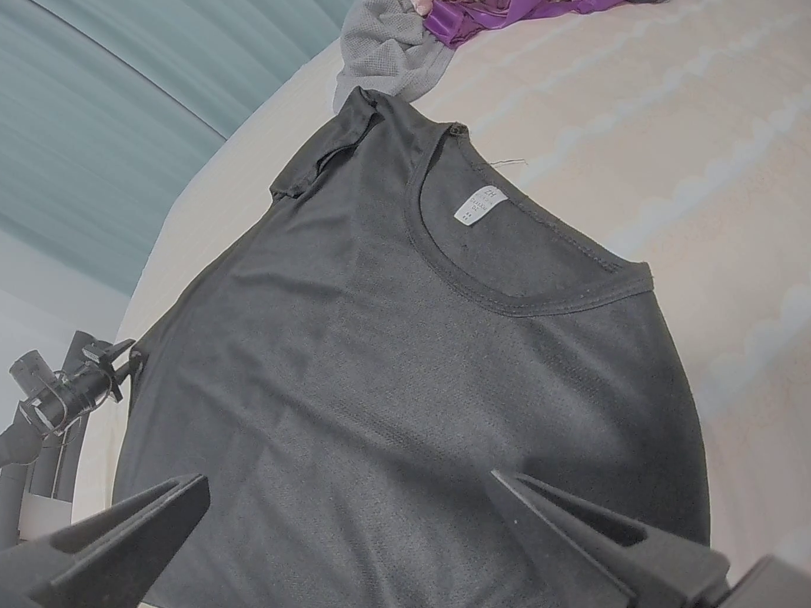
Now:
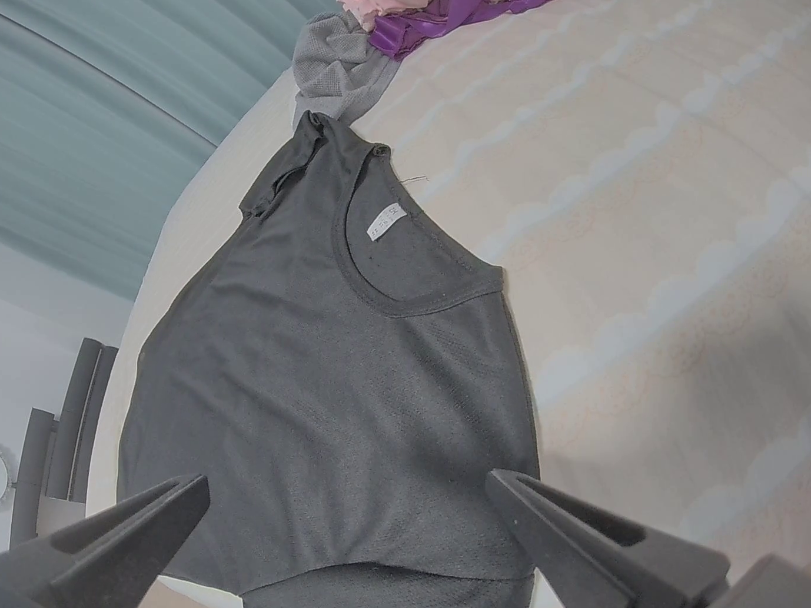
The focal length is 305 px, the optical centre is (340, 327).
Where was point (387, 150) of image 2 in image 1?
[465, 130]
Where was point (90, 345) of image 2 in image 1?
[82, 338]
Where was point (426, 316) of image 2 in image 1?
[559, 316]
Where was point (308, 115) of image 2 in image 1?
[359, 90]
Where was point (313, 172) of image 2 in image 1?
[367, 151]
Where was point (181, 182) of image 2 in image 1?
[188, 175]
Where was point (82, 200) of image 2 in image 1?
[84, 188]
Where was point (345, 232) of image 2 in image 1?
[422, 217]
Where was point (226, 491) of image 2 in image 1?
[264, 526]
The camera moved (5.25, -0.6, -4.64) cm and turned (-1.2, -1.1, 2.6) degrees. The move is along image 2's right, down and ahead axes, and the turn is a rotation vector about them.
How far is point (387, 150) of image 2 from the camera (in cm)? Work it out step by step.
Same point in image 1: (465, 130)
Lens distortion: too large to triangulate
Depth by eye ~ 24.5 cm
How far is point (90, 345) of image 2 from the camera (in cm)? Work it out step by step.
Same point in image 1: (82, 338)
Lens distortion: too large to triangulate
Depth by eye ~ 194.9 cm
